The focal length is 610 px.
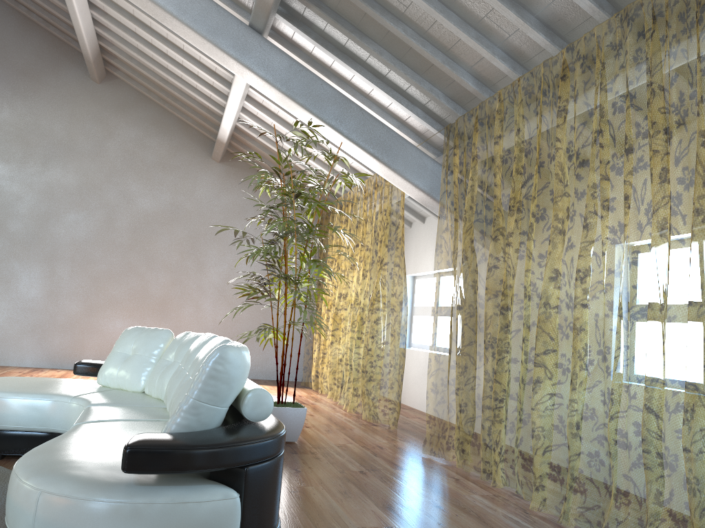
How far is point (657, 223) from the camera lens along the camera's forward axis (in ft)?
34.8

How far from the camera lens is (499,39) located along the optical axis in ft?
12.9

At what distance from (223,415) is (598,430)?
270 inches

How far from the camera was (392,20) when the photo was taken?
4272mm

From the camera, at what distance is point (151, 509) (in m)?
1.76

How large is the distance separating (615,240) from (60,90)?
7.99 metres

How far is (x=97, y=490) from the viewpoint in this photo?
177 centimetres

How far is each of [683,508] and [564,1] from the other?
19.5 ft

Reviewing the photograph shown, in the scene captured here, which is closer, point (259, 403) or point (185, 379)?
point (259, 403)

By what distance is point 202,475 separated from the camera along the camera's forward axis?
203cm

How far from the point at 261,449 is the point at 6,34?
346 inches

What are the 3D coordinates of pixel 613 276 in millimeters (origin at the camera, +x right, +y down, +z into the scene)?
(3503, 171, 8186)

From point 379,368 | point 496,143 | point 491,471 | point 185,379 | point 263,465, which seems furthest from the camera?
point 379,368

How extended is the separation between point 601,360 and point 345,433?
4.18 meters

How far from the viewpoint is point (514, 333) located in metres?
9.64

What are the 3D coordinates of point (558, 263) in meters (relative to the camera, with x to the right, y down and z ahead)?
(4.29, -0.01, 12.72)

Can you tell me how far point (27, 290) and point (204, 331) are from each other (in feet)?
7.99

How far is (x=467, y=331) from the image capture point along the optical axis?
1483 centimetres

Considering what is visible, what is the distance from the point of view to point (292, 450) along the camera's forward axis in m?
4.28

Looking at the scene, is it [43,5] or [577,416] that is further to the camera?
[577,416]

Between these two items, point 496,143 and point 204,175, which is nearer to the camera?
point 204,175

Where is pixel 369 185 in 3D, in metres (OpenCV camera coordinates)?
(0.36, -1.67, 12.91)

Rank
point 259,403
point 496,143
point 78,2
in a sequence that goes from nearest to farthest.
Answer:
point 259,403
point 78,2
point 496,143
